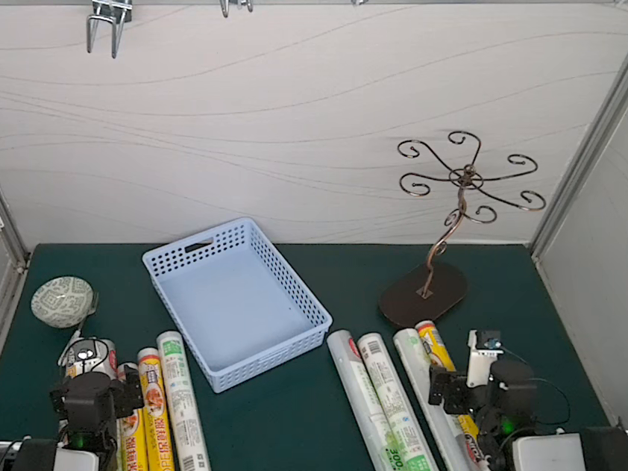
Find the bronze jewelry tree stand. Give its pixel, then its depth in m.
(427, 290), 1.134 m
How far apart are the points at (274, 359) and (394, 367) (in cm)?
22.0
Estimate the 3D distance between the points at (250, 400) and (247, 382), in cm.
3.3
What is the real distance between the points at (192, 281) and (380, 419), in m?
0.486
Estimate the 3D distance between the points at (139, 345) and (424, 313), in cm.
56.6
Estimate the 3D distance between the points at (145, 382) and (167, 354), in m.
0.063
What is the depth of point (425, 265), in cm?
105.5
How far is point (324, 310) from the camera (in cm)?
102.8
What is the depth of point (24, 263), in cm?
124.2
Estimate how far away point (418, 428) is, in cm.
91.9
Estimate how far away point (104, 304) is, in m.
1.128
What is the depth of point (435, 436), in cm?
92.4
